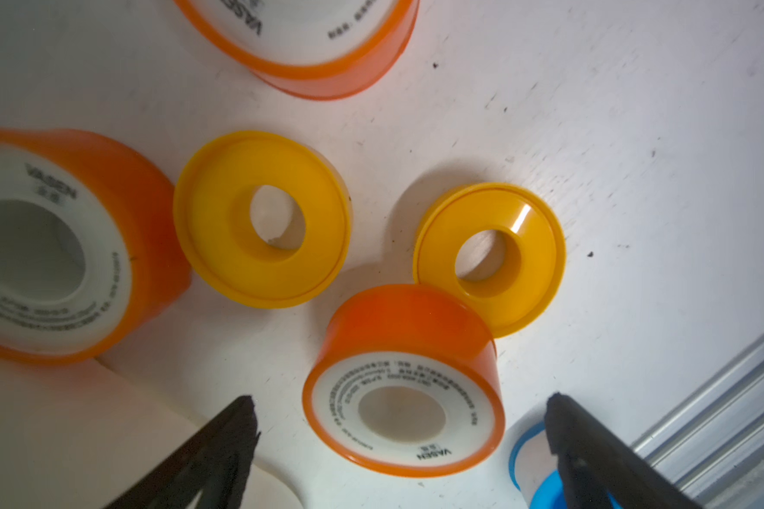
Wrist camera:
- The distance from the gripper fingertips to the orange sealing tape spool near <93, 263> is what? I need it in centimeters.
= 11.1
